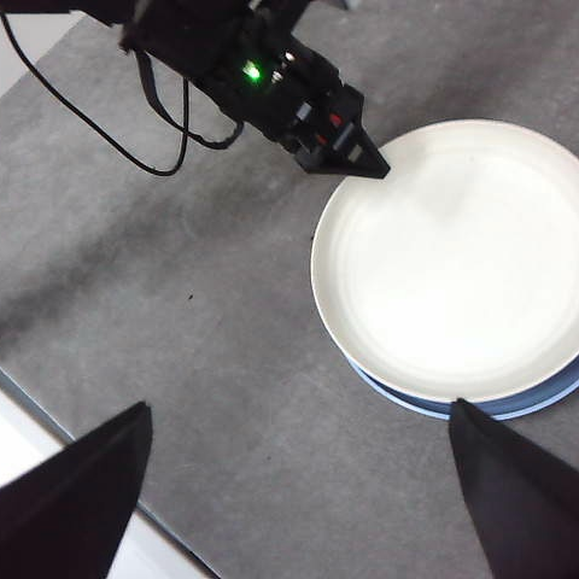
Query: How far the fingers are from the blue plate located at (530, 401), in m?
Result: about 0.269 metres
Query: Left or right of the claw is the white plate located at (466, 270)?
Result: right
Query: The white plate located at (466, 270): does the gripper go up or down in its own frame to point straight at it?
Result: down
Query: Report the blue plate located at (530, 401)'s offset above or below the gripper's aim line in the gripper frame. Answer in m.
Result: down: 0.120 metres
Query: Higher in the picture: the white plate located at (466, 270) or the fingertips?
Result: the white plate located at (466, 270)
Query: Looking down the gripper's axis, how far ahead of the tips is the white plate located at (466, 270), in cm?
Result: about 26.8 centimetres
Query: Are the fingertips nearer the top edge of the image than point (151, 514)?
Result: yes
